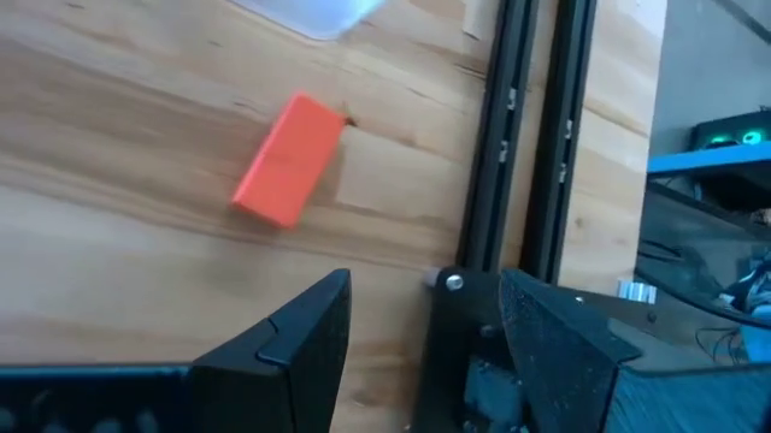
Query: From the tips of the fingers, how far forward along the approach axis is the orange-red block? Answer in a sentence.
Result: Ignoring sideways offset, the orange-red block is ahead of the fingertips along the tool axis by 88 millimeters.
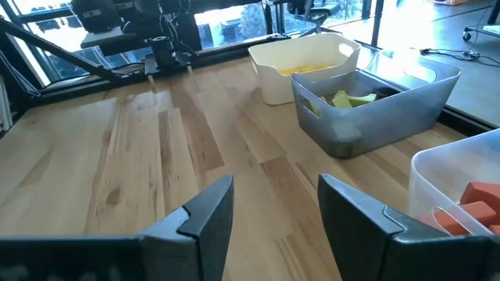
Query: From the tips of the fingers, how far forward along the approach axis is the grey bin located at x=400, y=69? Answer in a sentence.
Result: Ignoring sideways offset, the grey bin is ahead of the fingertips along the tool axis by 335 millimeters.
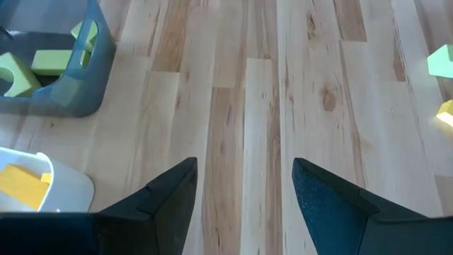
Query: From the tips of the fingers, how far forward along the approach axis is the light green block located at x=16, y=74? Answer in a sentence.
Result: Ignoring sideways offset, the light green block located at x=16, y=74 is ahead of the fingertips along the tool axis by 167 millimeters.
